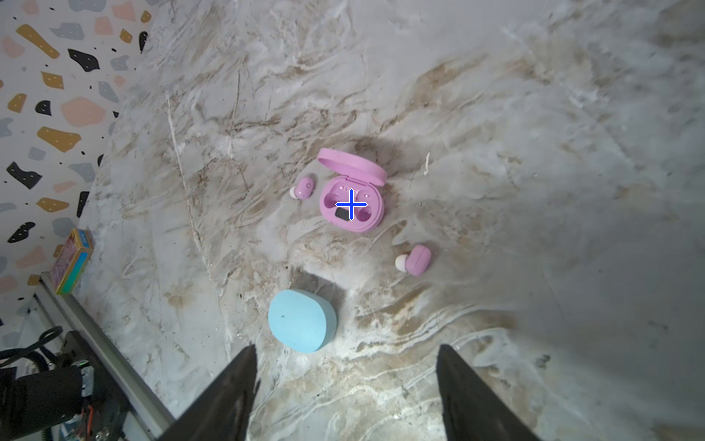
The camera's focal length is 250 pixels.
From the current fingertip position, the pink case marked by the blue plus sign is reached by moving 0.6 centimeters to the right, 0.3 centimeters up and 13.0 centimeters forward.
